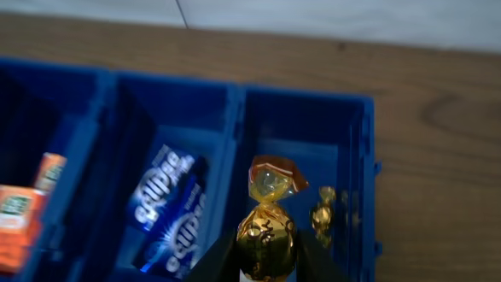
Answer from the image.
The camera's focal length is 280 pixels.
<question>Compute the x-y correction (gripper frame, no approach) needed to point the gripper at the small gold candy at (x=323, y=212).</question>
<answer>Right: 1.6 inches / down: 3.5 inches</answer>
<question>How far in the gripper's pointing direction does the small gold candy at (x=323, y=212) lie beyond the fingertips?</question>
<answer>About 4.2 inches</answer>
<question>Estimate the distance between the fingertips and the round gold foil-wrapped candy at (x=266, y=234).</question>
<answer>About 0.6 inches</answer>
